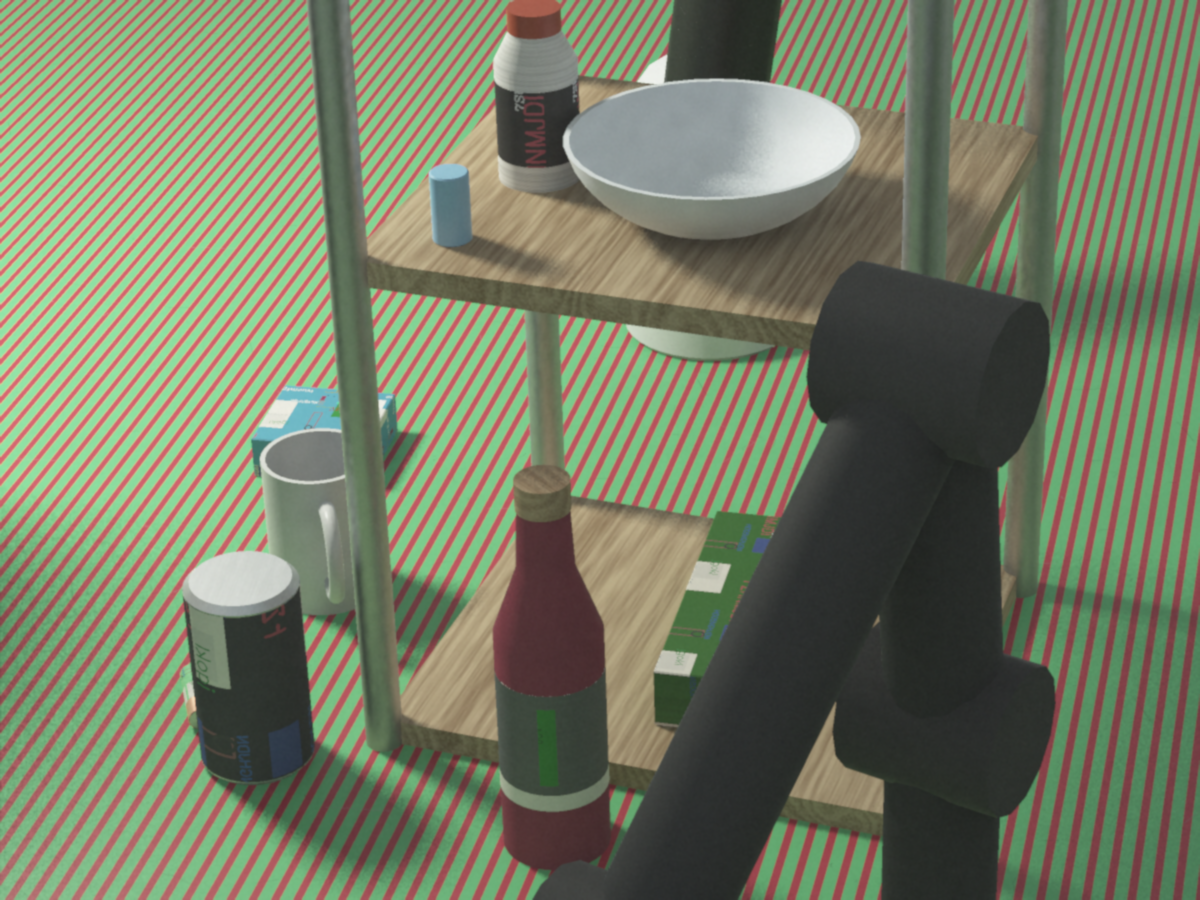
Identify whichever of the cylinder at [450, 205] and the mug at [310, 516] lies farther from the camera.
(A) the mug (B) the cylinder
A
Identify whichever of the bowl at [712, 155] and the spot at pixel [803, 412] lies farther from the camera.
(A) the bowl at [712, 155] (B) the spot at pixel [803, 412]
B
Identify whichever of the spot at pixel [954, 413] and the spot at pixel [360, 487] lies farther from the camera.
(A) the spot at pixel [954, 413] (B) the spot at pixel [360, 487]
B
